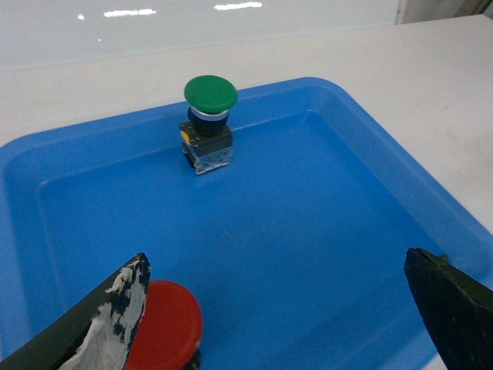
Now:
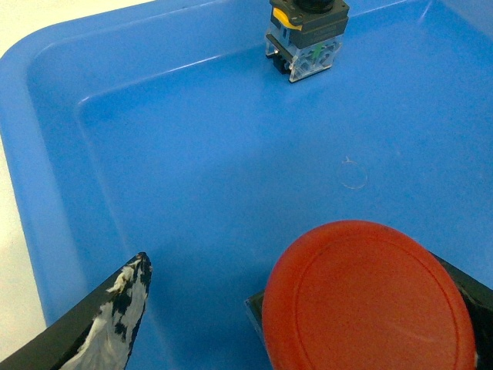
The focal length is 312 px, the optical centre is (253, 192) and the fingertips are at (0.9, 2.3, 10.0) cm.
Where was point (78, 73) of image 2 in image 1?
[41, 166]
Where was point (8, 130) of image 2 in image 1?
out of view
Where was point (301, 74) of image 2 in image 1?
[204, 169]
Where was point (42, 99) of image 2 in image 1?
[13, 184]
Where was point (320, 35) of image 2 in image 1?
[213, 148]
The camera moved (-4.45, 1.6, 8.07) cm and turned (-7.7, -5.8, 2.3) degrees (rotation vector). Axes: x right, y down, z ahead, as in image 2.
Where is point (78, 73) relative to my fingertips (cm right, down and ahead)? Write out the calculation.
In image 1: (41, 166)
Lens distortion: small
With the camera's turn undone = (41, 166) rotated by (7.7, 5.8, -2.3) degrees = (79, 134)
Shift in y = 134 - 73 = 61 px
Pixels from centre = 134 - 192 = -58 px
Depth = (focal length · move down - pixels from centre · move ahead) / shift = (312 · 1.6 - (-58) · 8.07) / 61 = (499.2 - (-468.06)) / 61 = 967.26 / 61 = 15.9 cm
Right of the camera = (x - centre x) · depth / focal length = (78 - 253) · 15.9 / 312 = -8.9 cm
Down from the camera = (y - centre y) · depth / focal length = (73 - 192) · 15.9 / 312 = -6.1 cm
Offset = (right, down, depth) - fingertips = (-8.9, -6.1, 15.9) - (0.9, 2.3, 10.0) = (-9.8, -8.4, 5.9) cm
Between the fingers? no
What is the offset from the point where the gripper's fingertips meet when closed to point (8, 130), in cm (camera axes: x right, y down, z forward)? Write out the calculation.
In image 1: out of view, so can't triangulate
Estimated depth ≈ 12.3 cm
Right of the camera ≈ -9.8 cm
Down from the camera ≈ -2.5 cm
Offset = (right, down, depth) - fingertips = (-9.8, -2.5, 12.3) - (0.9, 2.3, 10.0) = (-10.7, -4.8, 2.3) cm
Between the fingers? no
